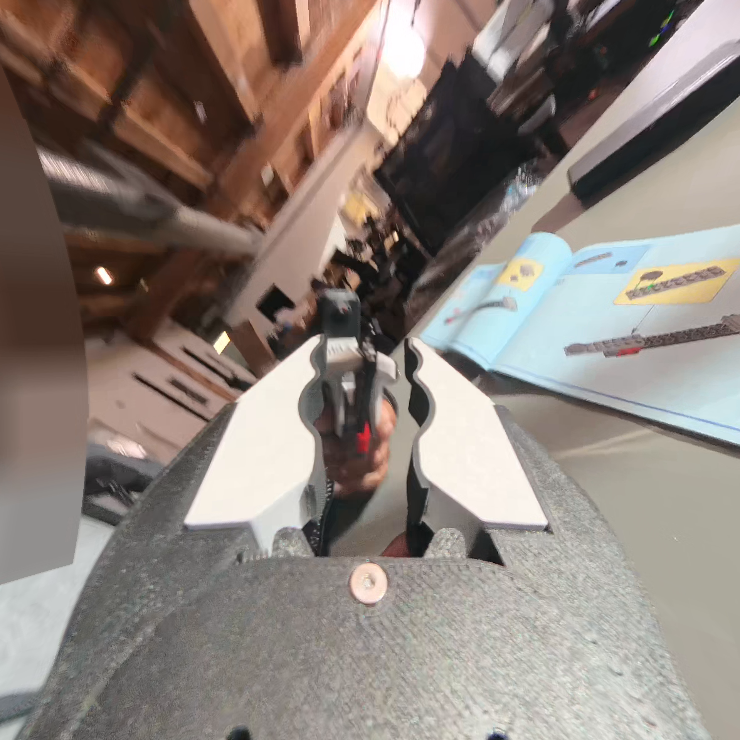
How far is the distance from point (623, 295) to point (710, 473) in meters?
0.126

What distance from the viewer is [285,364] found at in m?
0.111

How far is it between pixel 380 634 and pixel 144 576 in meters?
0.042

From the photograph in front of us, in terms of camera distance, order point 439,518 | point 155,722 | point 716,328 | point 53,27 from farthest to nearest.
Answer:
point 53,27, point 716,328, point 439,518, point 155,722

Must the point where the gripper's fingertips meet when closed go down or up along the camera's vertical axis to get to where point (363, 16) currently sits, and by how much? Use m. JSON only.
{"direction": "up", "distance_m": 5.088}

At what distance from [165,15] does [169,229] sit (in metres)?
1.633

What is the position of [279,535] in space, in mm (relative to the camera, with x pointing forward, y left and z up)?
(60, 18, -32)

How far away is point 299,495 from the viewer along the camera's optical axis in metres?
0.068

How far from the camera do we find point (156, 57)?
2944mm

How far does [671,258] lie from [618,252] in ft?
0.133

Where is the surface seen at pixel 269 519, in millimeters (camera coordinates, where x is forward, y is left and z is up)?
(64, 21, -31)

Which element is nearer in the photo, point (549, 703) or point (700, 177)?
point (549, 703)

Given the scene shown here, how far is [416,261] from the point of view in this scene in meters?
3.469

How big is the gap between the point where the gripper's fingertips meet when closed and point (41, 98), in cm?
316.4

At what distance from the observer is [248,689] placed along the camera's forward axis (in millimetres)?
40

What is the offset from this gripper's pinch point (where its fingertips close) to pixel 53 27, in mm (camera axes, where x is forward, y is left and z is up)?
(2043, 2235, 2410)

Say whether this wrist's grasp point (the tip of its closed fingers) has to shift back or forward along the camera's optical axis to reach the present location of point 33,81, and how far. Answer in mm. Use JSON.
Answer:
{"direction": "forward", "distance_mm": 1815}

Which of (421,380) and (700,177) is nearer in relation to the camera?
(421,380)

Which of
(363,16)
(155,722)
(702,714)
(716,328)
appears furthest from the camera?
(363,16)

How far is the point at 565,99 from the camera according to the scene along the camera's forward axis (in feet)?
3.068

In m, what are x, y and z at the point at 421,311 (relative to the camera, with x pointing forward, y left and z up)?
(1.024, -0.168, 0.191)

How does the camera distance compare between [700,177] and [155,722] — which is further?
[700,177]

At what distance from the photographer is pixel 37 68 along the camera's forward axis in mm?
1980

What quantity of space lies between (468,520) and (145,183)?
372.1cm

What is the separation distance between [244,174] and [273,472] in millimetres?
5928

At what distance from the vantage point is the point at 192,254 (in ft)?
16.248

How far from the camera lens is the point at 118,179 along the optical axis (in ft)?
7.824
